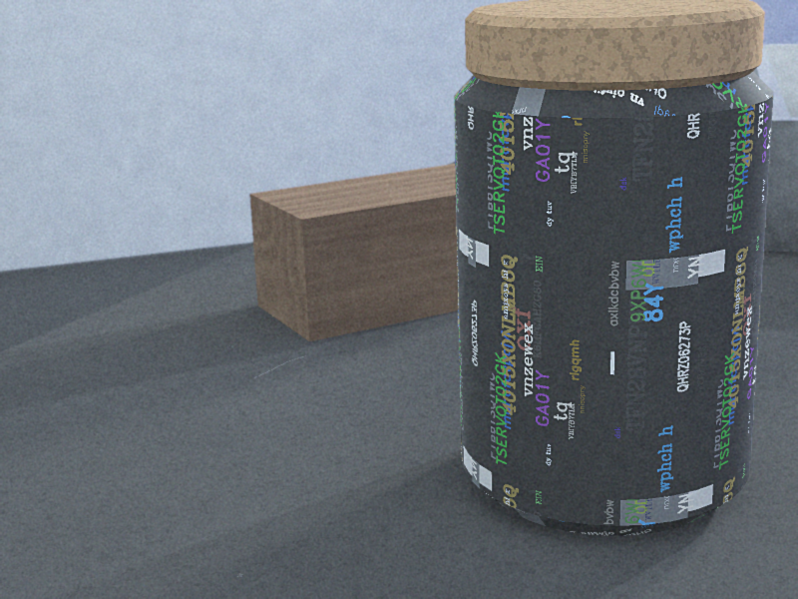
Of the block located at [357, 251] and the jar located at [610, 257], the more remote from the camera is the block.
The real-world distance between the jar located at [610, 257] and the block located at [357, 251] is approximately 17.5 cm.
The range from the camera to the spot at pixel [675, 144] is 24.7 cm.
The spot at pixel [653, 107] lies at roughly 24.5 cm from the camera.
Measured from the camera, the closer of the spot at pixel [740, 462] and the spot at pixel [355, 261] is the spot at pixel [740, 462].
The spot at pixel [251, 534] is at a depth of 28.8 cm.
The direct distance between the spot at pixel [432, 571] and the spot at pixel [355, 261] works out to 17.0 cm.
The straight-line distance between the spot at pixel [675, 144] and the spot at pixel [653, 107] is 0.9 cm.
